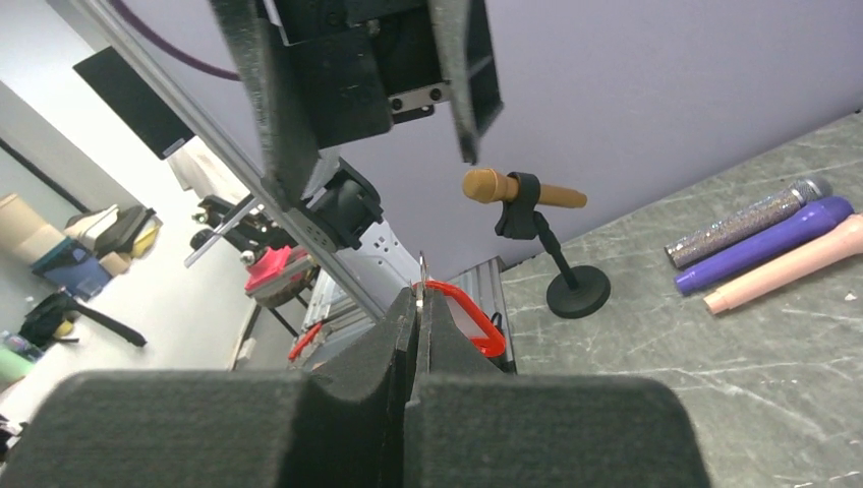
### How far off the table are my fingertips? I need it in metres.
The drop is 0.477 m.

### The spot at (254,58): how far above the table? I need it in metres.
Its height is 0.563 m.

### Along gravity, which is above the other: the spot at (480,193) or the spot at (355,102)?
The spot at (355,102) is higher.

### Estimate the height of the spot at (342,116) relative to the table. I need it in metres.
Its height is 0.521 m.

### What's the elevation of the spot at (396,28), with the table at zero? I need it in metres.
It's 0.540 m up.

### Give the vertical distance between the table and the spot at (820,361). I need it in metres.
It's 0.000 m up.

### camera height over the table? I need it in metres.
The camera is at 0.562 m.

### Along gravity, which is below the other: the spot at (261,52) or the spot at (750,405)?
The spot at (750,405) is lower.

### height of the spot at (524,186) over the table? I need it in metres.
Its height is 0.242 m.

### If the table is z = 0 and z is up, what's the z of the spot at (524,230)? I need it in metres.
It's 0.186 m up.

